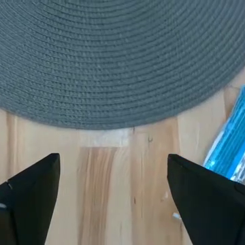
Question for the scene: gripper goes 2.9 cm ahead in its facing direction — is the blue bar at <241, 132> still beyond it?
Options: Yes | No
Yes
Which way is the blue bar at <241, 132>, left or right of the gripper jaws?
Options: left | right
right
